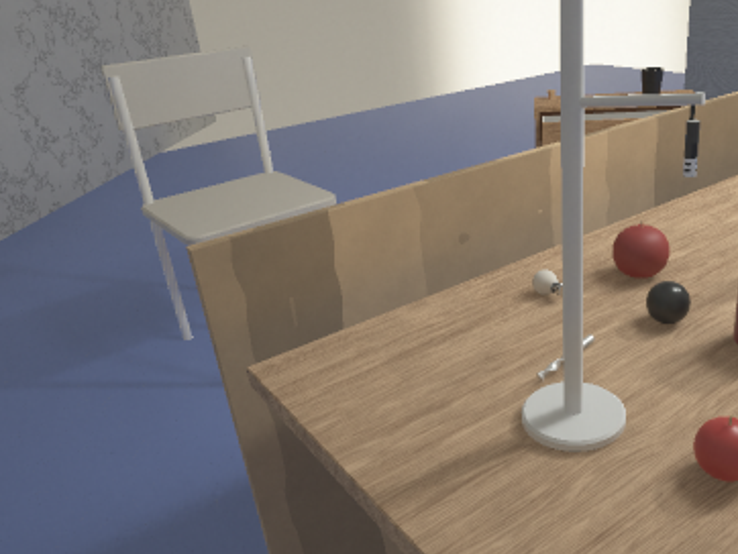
1. The surface at 598,422 and the ball at 667,302: which one is nearer to the camera?
the surface at 598,422
2. Give me the depth of the surface at 19,379. A rough figure will do.
approximately 225 cm
3. How far from the camera would you say the surface at 266,290 is? A rough figure will do.
approximately 98 cm
